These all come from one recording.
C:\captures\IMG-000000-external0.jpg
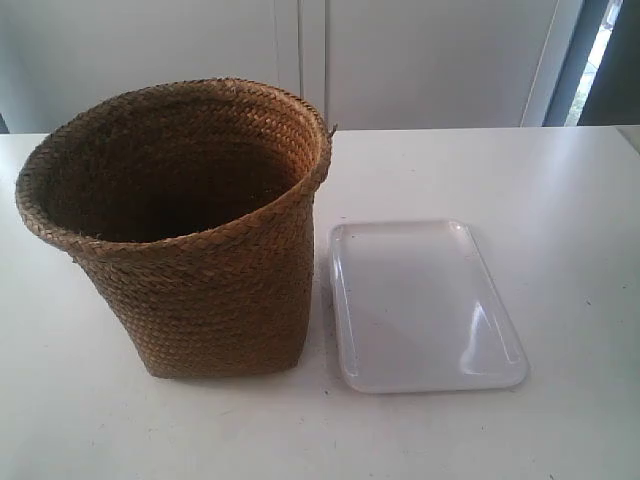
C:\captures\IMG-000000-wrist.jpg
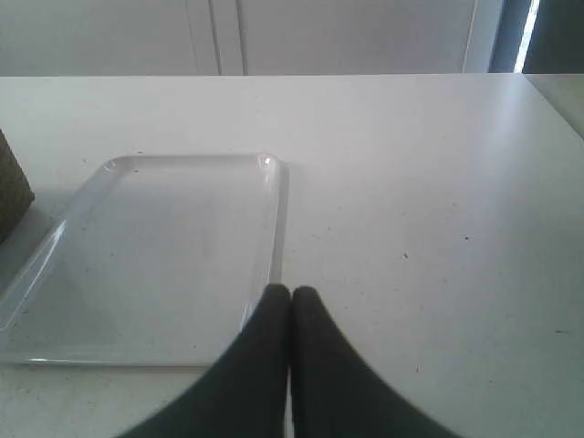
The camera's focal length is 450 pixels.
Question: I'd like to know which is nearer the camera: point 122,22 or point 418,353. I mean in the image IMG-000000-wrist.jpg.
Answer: point 418,353

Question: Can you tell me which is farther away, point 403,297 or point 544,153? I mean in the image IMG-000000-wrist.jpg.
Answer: point 544,153

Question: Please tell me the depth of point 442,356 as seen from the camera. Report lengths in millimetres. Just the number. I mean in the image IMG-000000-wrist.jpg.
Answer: 283

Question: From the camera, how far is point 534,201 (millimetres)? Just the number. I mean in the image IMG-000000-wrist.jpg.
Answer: 410

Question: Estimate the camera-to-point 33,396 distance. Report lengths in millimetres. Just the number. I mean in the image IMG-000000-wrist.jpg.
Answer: 277

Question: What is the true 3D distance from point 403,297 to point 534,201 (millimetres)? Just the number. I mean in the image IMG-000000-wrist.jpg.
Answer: 177

